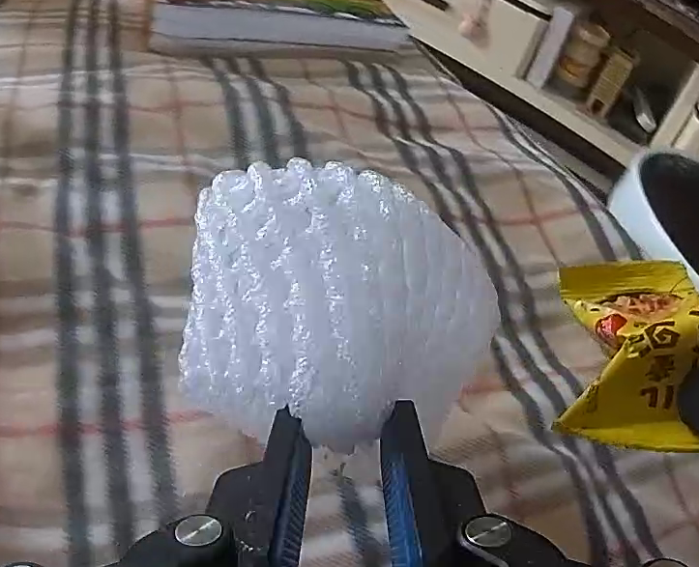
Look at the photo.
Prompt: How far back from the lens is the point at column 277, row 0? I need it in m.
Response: 0.329 m

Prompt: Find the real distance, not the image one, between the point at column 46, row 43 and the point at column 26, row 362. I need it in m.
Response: 0.205 m

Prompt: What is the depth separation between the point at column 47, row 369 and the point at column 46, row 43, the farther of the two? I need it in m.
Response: 0.114 m

